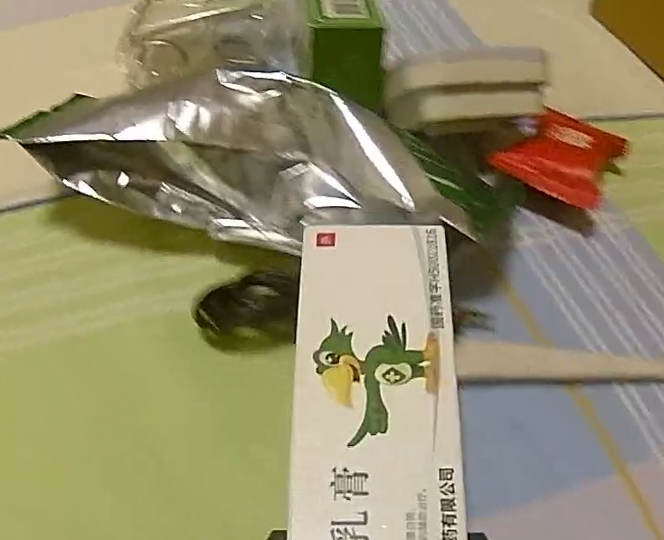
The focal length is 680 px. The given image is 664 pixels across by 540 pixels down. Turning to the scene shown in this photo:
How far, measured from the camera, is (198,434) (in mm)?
189

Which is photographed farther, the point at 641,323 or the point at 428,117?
the point at 428,117

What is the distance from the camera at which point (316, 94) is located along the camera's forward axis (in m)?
0.23

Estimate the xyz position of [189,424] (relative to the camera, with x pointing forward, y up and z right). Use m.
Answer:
(0.191, -0.044, -0.042)

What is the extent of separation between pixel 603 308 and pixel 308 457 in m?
0.14

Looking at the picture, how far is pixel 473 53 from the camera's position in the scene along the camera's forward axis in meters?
0.25

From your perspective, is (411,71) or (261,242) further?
(411,71)

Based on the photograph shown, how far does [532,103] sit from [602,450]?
140 millimetres

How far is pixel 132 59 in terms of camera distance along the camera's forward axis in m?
0.29

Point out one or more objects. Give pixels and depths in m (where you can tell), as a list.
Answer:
- long white ointment box (377, 442): 0.143 m
- black cable (241, 307)
- green box (341, 17): 0.253 m
- white case (468, 101): 0.252 m
- silver foil bag (232, 162): 0.229 m

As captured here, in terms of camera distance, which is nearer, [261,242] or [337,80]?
[261,242]

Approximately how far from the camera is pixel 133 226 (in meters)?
0.25

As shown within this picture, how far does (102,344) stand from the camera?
0.21 meters

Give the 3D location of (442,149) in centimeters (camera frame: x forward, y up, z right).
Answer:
(26.2, 4.8, 4.3)

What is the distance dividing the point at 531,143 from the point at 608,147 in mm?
38

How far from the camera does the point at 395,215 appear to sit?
21.5 centimetres

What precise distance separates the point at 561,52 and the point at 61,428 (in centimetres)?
32.9

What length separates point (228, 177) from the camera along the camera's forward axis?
0.23m
